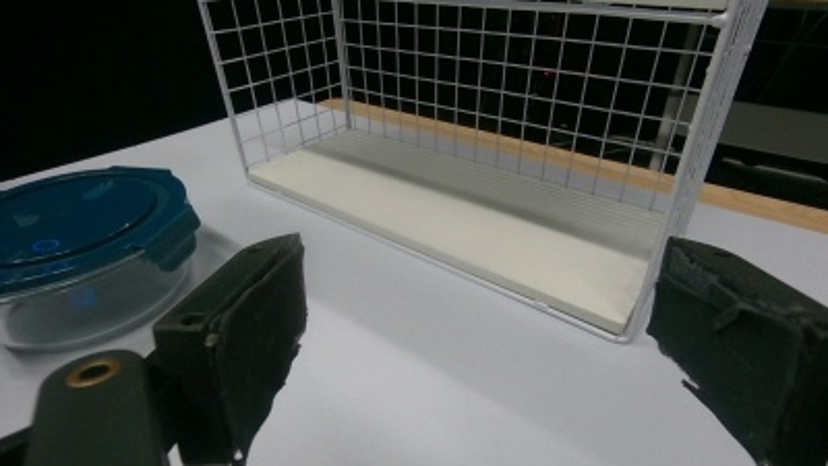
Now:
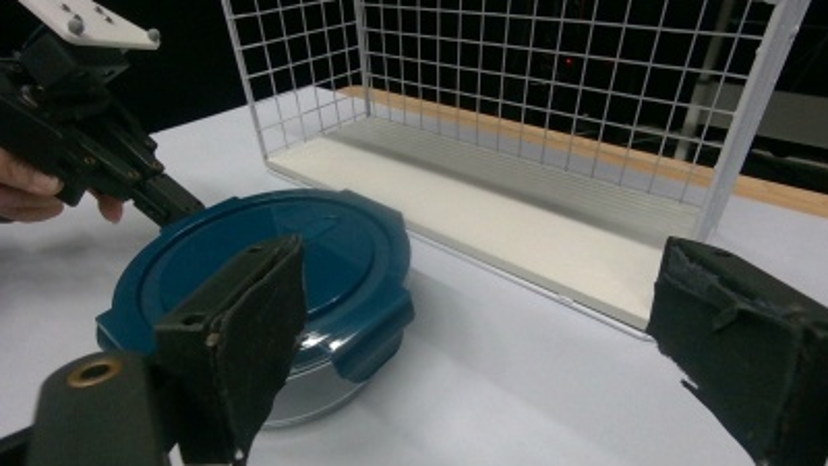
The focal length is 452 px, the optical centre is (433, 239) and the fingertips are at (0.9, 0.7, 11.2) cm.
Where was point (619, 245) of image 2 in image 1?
[592, 252]
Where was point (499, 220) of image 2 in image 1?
[477, 229]
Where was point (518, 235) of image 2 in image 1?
[495, 243]
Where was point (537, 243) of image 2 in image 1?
[513, 251]
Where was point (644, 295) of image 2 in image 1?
[618, 299]
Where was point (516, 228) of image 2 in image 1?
[493, 237]
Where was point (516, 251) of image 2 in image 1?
[493, 259]
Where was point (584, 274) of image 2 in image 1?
[560, 280]
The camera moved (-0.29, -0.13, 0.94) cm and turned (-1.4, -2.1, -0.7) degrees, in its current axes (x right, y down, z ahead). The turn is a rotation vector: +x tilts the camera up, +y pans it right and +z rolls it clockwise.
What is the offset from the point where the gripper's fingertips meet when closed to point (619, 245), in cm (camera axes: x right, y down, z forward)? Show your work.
In image 1: (592, 252)
Lens distortion: small
Without the rotation = (592, 252) rotated by (1.4, 2.1, 0.7) degrees = (611, 243)
Parallax in x = 611 - 619 = -8 px, too small to triangulate
Depth ≈ 33.4 cm
Right of the camera = (x - centre x) * depth / focal length = (619 - 433) * 33.4 / 452 = 13.7 cm
Down from the camera = (y - centre y) * depth / focal length = (245 - 239) * 33.4 / 452 = 0.4 cm
From the fingertips = (right, down, depth) - fingertips = (13.7, 0.4, 33.4) - (0.9, 0.7, 11.2) = (12.8, -0.3, 22.2) cm
Between the fingers? no
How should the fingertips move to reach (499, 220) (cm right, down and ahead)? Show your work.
In image 1: (477, 229)
Lens distortion: small
Without the rotation = (477, 229) rotated by (1.4, 2.1, 0.7) degrees = (494, 219)
Parallax in x = 494 - 499 = -5 px, too small to triangulate
Depth ≈ 36.6 cm
Right of the camera = (x - centre x) * depth / focal length = (499 - 433) * 36.6 / 452 = 5.3 cm
Down from the camera = (y - centre y) * depth / focal length = (220 - 239) * 36.6 / 452 = -1.5 cm
From the fingertips = (right, down, depth) - fingertips = (5.3, -1.5, 36.6) - (0.9, 0.7, 11.2) = (4.4, -2.2, 25.4) cm
Between the fingers? no
